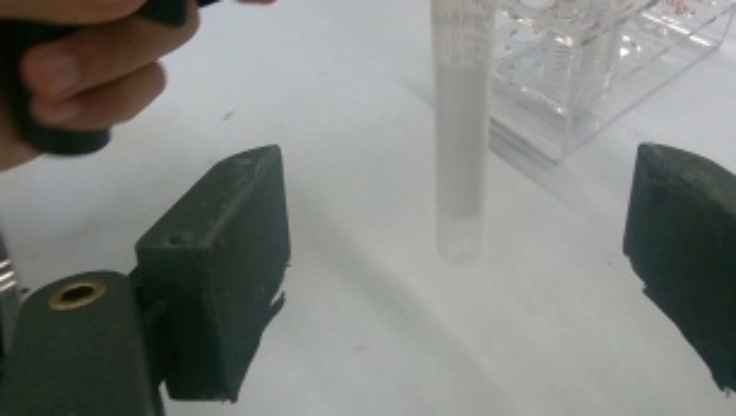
| pixel column 725, row 116 camera depth | 26.6 cm |
| pixel column 75, row 42 depth | 14.5 cm |
| camera range to pixel column 530, row 220 | 24.1 cm |
| nearest to cam (pixel column 215, row 208|pixel column 171, row 140) | pixel column 215, row 208 |
| nearer item, pixel column 400, row 227 vs pixel column 376, row 397 | pixel column 376, row 397 |
